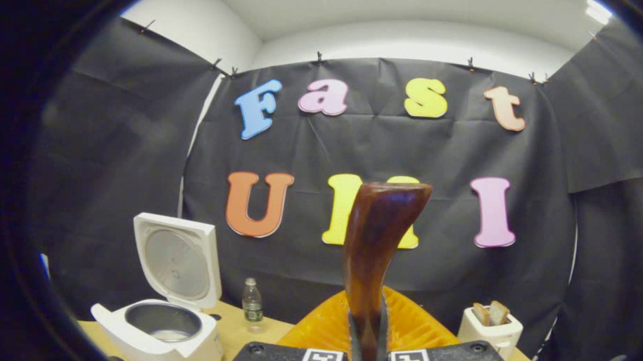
closer to viewer point (291, 304) vs point (351, 133)	Point (291, 304).
estimated depth of point (415, 105)	93 cm.
nearer of point (541, 238) and point (387, 66)	Point (541, 238).
